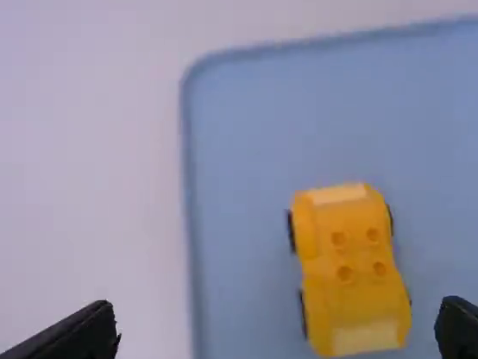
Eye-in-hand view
To line up with the yellow car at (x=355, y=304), the gripper must shift right.
The estimated depth of the yellow car from the camera is 15.1 centimetres.
